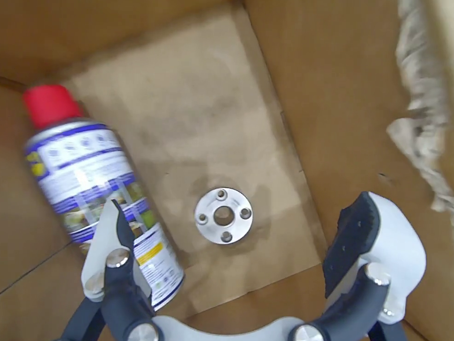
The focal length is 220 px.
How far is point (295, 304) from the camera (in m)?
0.214
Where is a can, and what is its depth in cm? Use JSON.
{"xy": [100, 184], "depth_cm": 15.8}
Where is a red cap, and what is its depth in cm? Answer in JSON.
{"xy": [47, 104], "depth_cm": 15.5}
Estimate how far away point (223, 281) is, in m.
0.245
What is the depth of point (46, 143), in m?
0.145
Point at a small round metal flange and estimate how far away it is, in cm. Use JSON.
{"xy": [224, 216], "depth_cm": 21.9}
